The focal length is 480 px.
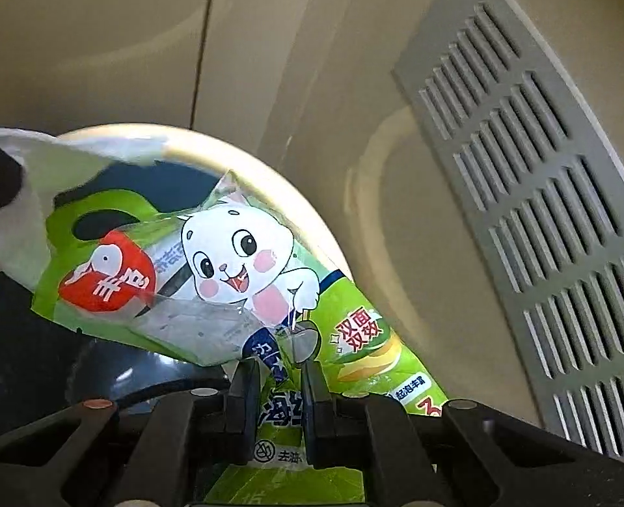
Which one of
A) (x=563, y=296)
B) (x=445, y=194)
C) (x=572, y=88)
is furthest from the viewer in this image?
(x=445, y=194)

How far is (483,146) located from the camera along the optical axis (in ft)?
0.638

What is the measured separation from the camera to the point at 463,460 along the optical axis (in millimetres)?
76

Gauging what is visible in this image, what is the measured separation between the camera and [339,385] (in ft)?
0.532

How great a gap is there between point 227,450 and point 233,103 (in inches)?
13.24

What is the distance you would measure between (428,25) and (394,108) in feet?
0.174

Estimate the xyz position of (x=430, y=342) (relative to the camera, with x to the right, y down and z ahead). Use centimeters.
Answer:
(6.6, 4.9, 26.1)

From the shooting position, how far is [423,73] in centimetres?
21.9

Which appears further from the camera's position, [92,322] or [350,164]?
[350,164]

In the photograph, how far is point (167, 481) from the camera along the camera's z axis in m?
0.062

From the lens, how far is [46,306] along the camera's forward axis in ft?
0.550

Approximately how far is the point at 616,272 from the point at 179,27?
0.285m

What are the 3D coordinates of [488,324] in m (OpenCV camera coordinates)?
(0.082, 0.033, 0.214)

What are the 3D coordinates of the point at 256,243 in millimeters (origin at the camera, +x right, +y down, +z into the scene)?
(-21, -4, 182)

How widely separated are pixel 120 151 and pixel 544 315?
0.278m

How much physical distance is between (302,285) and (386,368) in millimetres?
43

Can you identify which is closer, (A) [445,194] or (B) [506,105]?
(B) [506,105]

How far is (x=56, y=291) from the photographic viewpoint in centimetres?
16.8

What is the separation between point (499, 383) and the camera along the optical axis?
0.211 m

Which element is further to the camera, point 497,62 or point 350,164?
point 350,164

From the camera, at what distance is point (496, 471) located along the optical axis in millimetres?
65

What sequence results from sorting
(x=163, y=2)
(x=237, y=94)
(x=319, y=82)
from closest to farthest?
(x=163, y=2) → (x=319, y=82) → (x=237, y=94)

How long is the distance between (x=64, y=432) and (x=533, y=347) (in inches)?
6.97
